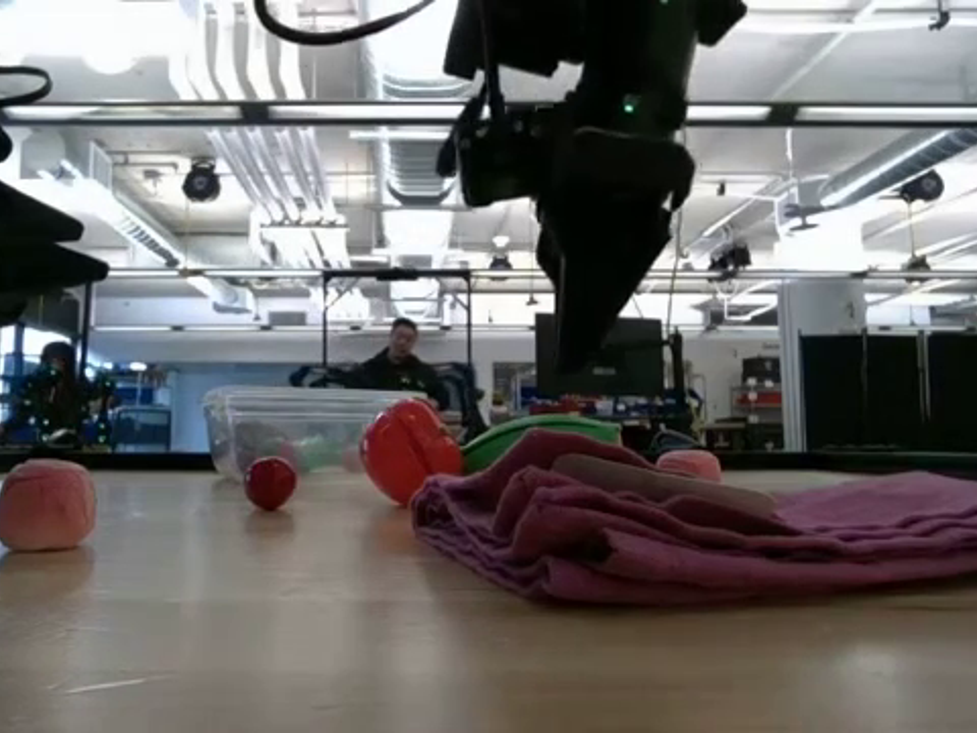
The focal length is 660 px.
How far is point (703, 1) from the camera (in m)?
0.345
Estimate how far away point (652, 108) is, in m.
0.334
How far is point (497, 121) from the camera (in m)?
0.331
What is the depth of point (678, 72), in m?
0.340
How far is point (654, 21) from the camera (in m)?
0.334
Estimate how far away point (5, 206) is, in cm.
36.9
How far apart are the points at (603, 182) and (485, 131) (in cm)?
8.3
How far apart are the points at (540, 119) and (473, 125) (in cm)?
4.0
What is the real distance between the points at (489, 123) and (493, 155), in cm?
1.7
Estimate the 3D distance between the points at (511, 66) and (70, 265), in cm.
29.7
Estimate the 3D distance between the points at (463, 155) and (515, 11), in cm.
7.5
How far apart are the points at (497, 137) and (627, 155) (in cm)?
8.1
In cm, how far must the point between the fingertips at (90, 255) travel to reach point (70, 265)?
3.1
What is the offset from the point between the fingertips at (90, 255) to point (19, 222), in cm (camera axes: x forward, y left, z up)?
-3.6, 2.3, 1.2
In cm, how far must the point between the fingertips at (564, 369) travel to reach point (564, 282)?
5.7
